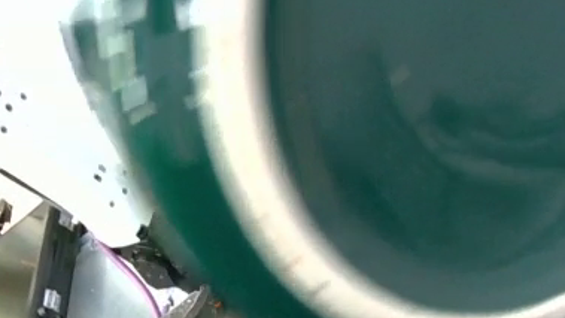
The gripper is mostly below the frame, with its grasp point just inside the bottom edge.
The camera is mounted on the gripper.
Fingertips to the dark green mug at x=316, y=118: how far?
106 millimeters

